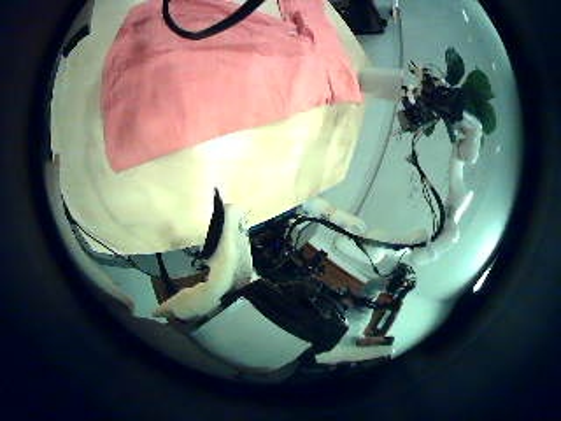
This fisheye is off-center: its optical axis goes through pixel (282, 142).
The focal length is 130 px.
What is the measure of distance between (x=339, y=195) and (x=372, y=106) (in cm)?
96.5

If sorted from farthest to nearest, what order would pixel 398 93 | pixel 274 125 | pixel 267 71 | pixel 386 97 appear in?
1. pixel 386 97
2. pixel 398 93
3. pixel 274 125
4. pixel 267 71

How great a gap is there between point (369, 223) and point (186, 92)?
1.67 meters

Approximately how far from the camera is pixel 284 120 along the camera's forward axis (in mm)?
325

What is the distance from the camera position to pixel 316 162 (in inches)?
19.52

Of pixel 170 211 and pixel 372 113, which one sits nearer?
pixel 170 211

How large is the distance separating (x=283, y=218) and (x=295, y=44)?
2.131 ft

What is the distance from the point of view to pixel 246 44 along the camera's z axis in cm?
18.8

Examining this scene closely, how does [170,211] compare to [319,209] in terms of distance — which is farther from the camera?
[319,209]

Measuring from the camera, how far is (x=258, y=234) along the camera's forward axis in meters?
0.48

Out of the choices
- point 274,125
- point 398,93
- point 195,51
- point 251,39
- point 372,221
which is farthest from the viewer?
point 372,221

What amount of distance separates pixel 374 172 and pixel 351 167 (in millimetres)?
228

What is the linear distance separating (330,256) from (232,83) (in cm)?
202.3

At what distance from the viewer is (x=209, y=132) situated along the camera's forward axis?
20.3cm

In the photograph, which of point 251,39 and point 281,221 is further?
point 281,221

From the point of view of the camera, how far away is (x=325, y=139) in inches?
19.20

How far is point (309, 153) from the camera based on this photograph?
444 millimetres

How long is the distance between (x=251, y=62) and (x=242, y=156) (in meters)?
0.19

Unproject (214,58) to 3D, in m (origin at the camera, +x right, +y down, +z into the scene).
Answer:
(-0.106, -0.130, 0.171)

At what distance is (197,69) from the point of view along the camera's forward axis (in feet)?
0.53

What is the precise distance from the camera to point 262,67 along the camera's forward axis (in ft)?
0.74

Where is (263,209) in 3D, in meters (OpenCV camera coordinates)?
(-0.057, 0.206, 0.377)

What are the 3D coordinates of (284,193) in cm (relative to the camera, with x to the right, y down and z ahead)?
(0.8, 17.1, 42.3)
